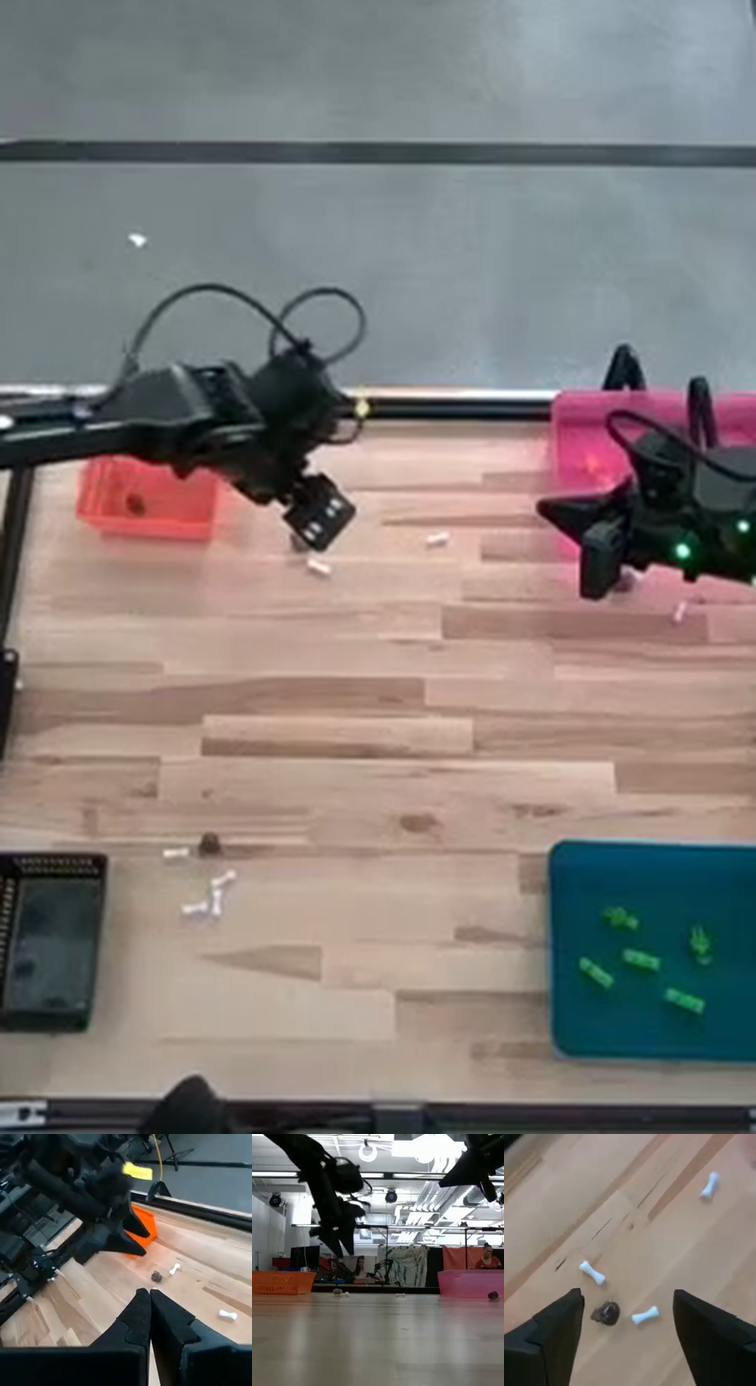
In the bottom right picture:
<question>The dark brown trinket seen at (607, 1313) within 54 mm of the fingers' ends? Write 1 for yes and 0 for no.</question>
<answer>0</answer>
